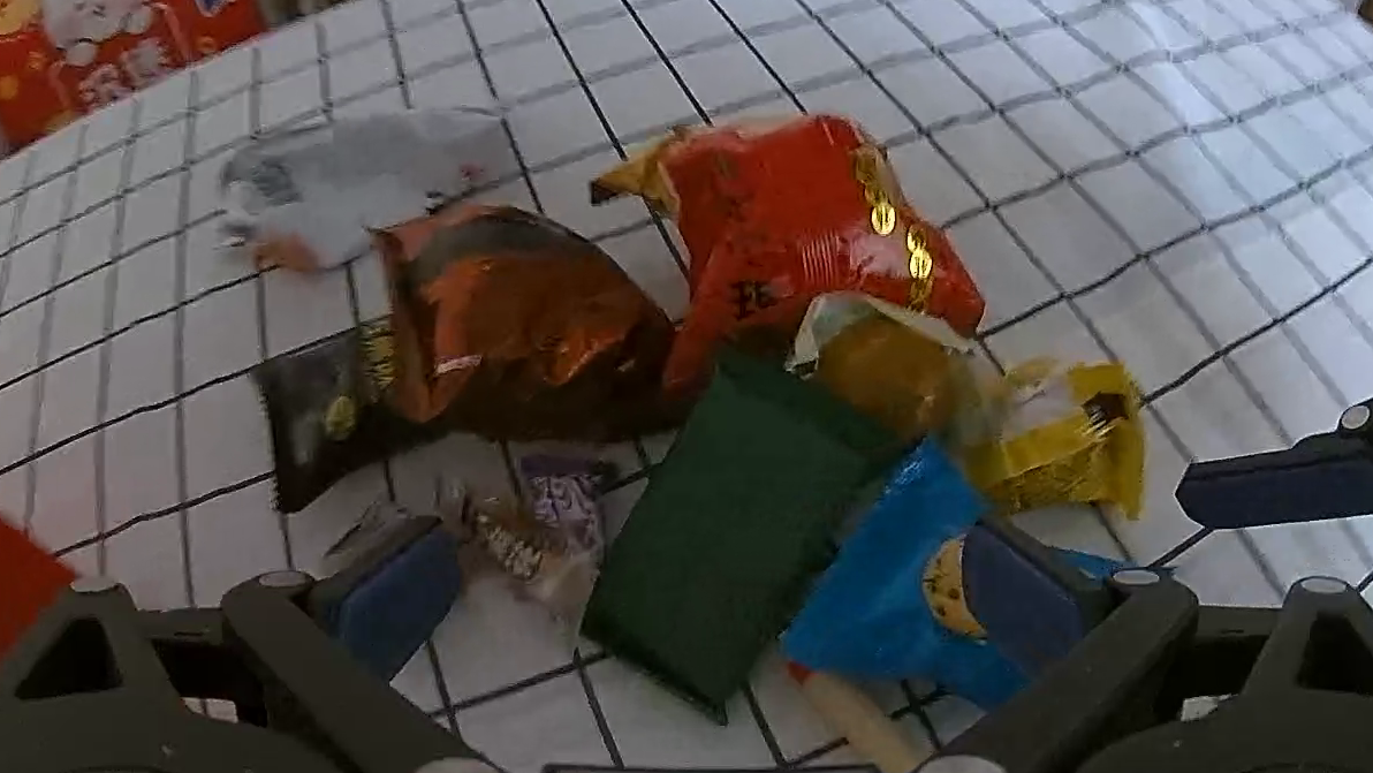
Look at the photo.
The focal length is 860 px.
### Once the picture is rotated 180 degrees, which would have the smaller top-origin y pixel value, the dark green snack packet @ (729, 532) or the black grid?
the dark green snack packet

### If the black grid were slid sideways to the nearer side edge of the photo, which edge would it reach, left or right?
right

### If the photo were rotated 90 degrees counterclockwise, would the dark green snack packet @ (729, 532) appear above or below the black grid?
below

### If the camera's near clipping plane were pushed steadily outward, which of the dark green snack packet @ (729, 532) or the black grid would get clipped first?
the dark green snack packet

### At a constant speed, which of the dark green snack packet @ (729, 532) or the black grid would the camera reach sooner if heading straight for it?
the dark green snack packet

